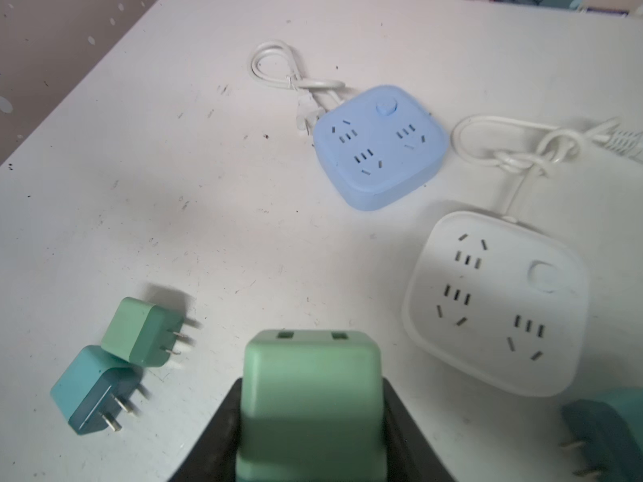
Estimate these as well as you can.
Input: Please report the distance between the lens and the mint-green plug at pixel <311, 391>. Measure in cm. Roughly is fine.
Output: About 7 centimeters from the camera.
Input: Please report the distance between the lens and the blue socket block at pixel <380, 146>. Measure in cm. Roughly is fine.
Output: About 23 centimeters from the camera.
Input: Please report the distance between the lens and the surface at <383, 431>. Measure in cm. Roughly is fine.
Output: About 8 centimeters from the camera.
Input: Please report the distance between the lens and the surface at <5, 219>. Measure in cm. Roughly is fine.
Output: About 30 centimeters from the camera.
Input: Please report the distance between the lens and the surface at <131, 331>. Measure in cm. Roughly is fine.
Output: About 20 centimeters from the camera.
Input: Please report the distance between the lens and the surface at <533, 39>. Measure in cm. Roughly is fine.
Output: About 29 centimeters from the camera.
